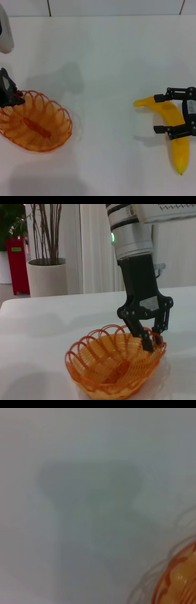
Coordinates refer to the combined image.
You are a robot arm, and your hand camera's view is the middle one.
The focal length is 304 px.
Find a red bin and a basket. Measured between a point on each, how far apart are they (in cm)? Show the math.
Red bin: pixel (18, 264), depth ≈ 306.6 cm
Basket: pixel (98, 372), depth ≈ 43.5 cm
Offset in the image plane ≈ 114.0 cm
Depth offset = 306.6 - 43.5 = 263.1 cm
Total distance = √(offset in the image plane² + depth offset²) = √(114.0² + 263.1²) = 286.7 cm
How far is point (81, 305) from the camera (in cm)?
74.3
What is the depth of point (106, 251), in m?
1.684
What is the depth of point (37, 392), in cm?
41.3
